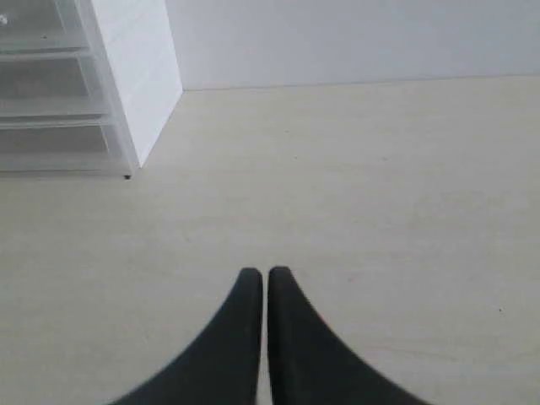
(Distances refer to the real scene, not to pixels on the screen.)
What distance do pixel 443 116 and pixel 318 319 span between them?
0.528 metres

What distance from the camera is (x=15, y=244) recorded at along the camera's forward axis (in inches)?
15.97

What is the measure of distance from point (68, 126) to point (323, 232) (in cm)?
29.7

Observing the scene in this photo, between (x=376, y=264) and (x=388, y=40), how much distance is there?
39.8 cm

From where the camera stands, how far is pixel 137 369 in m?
0.289

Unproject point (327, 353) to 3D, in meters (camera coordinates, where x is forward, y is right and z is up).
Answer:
(0.075, 0.011, -0.030)

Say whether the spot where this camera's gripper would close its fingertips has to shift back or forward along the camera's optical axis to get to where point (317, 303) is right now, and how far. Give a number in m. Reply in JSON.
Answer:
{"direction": "forward", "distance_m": 0.202}

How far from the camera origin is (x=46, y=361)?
299mm

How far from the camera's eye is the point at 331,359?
2.89 inches

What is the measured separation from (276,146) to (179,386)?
46.6cm

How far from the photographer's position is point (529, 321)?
11.62 inches

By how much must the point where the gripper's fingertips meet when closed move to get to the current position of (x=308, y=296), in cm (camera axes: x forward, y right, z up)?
(20.7, 3.2, -5.6)

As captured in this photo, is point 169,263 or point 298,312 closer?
point 298,312

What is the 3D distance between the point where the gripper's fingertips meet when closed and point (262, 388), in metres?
0.188

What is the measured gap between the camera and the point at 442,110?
568 mm

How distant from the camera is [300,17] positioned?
608 millimetres

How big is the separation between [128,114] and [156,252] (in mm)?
172

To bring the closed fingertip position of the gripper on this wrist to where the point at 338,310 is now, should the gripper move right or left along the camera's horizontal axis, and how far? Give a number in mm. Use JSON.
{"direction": "right", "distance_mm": 54}

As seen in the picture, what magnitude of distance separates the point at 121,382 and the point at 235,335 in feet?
0.802

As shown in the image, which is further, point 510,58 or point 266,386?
point 510,58

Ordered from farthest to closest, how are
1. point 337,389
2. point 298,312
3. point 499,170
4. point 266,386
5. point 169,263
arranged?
1. point 499,170
2. point 169,263
3. point 266,386
4. point 298,312
5. point 337,389

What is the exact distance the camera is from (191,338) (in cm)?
30.6

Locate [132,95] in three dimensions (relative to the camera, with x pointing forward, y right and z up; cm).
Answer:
(47.9, -15.6, 10.3)

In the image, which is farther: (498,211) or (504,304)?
(498,211)

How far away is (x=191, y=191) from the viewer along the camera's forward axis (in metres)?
0.457

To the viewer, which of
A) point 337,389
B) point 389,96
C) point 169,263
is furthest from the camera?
point 389,96

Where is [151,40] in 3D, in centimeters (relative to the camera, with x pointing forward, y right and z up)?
(56.1, -15.7, 19.4)
